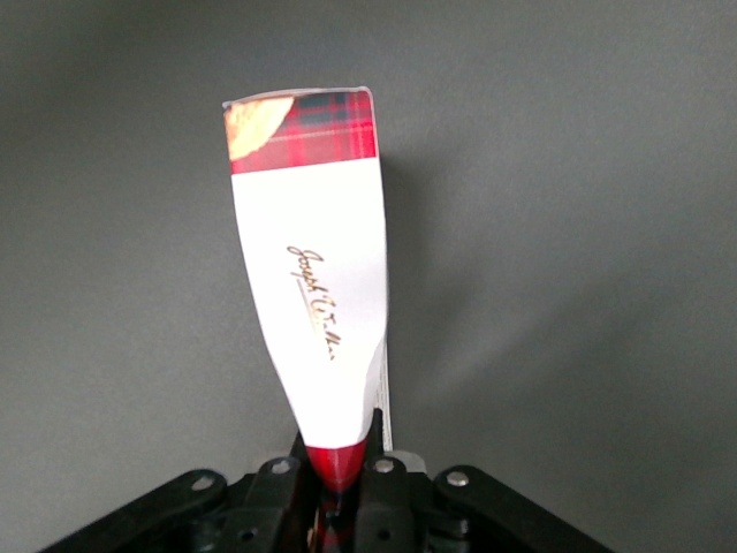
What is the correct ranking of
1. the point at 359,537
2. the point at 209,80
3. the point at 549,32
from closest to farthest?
the point at 359,537 < the point at 549,32 < the point at 209,80

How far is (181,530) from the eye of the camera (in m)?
0.100

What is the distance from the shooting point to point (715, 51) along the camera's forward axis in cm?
18.1

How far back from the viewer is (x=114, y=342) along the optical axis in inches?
8.84

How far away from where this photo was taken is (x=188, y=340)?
219 millimetres

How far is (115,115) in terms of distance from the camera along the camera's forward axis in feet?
0.713

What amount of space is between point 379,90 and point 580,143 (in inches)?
3.57

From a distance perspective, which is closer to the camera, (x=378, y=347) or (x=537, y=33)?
(x=378, y=347)

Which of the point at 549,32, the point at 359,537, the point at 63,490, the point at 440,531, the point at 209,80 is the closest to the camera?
the point at 359,537

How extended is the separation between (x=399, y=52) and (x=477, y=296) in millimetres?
114

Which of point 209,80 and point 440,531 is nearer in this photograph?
point 440,531

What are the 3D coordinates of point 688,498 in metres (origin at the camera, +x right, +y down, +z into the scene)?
(0.137, 0.093, 0.192)

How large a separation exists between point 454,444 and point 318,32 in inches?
7.79

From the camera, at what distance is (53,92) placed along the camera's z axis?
0.221m

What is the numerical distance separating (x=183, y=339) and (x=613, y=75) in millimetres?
228

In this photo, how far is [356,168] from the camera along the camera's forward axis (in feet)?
0.377

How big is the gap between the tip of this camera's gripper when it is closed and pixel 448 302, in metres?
0.074

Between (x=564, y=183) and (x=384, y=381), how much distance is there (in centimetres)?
11.8

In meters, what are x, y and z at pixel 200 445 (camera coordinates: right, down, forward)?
(-0.085, 0.081, 0.222)

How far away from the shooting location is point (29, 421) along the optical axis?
0.767ft

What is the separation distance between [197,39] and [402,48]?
9.7cm

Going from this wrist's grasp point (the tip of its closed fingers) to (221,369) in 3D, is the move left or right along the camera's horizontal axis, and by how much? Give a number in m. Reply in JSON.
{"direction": "left", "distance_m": 0.061}

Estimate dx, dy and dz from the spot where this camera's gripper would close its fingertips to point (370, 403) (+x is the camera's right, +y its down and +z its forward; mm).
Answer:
(12, -20, -44)

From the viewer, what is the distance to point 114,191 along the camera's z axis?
0.220 meters

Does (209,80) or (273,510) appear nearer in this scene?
(273,510)

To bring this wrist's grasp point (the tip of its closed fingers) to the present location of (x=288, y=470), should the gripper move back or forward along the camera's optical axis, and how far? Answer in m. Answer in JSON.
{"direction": "back", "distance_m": 0.048}

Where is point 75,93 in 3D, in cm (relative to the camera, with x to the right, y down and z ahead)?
(-14.7, -9.3, 22.0)
